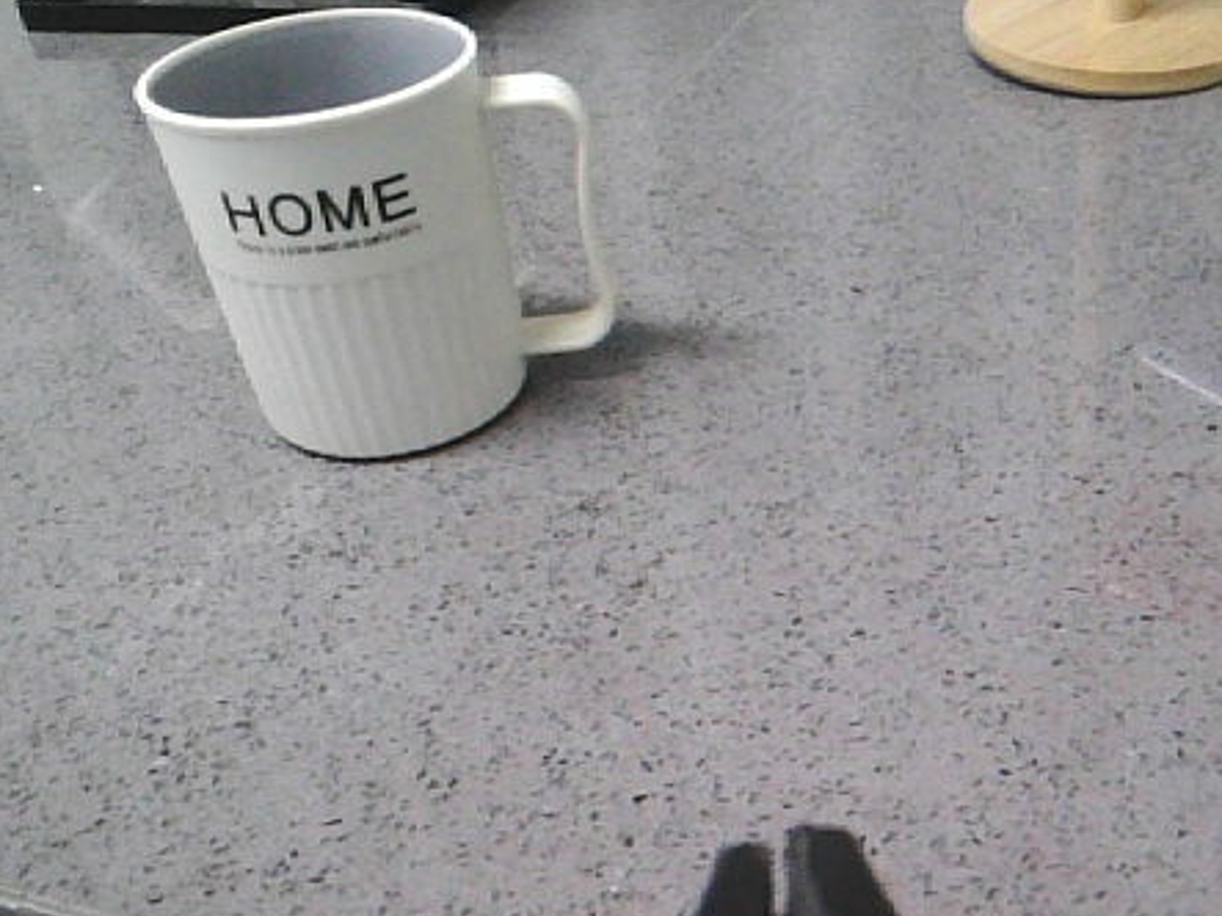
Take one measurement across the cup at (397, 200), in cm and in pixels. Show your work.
Actual span: about 11.2 cm
Opposite edges: (321, 11), (487, 420)
Span in the image = sqrt((487 - 321)^2 + (420 - 11)^2) = 441 px
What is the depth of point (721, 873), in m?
0.11
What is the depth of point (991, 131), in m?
0.51
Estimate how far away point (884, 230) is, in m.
0.45
